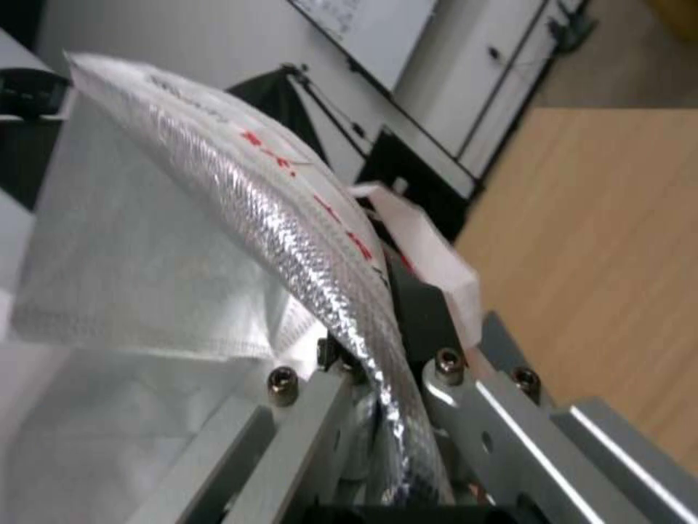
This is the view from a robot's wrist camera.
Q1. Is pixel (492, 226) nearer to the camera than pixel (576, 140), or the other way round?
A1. pixel (576, 140)

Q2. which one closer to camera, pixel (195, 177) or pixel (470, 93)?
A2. pixel (195, 177)

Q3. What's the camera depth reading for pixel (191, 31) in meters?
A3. 2.350 m

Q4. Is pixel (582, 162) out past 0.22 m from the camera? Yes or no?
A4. yes

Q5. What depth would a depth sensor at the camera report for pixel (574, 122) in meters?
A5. 0.507 m

